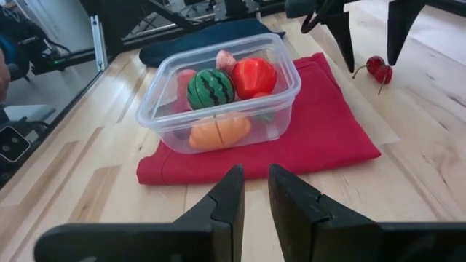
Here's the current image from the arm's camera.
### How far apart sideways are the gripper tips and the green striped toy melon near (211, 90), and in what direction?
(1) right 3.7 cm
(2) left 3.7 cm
2

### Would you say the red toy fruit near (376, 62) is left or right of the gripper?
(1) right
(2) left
1

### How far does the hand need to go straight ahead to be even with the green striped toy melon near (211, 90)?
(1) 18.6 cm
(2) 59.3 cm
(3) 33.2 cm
1

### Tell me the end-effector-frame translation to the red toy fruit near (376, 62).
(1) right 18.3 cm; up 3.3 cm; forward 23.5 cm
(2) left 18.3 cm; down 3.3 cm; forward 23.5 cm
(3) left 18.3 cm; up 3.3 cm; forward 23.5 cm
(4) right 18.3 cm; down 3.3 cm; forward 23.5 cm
1

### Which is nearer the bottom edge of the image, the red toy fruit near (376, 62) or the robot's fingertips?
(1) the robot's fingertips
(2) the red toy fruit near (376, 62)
1

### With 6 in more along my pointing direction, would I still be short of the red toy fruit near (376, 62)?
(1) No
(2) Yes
2

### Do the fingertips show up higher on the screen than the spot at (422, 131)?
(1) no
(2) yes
1

